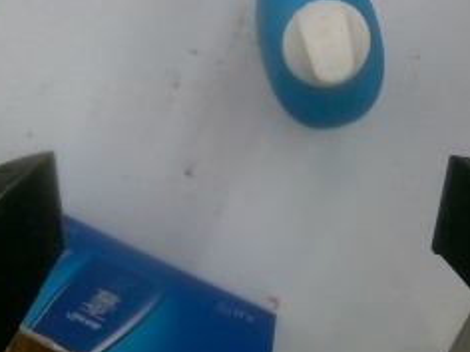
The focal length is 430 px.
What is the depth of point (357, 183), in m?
0.353
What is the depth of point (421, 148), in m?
0.340
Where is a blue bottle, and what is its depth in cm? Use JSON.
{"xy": [321, 44], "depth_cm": 15.7}
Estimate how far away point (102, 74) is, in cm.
38.3
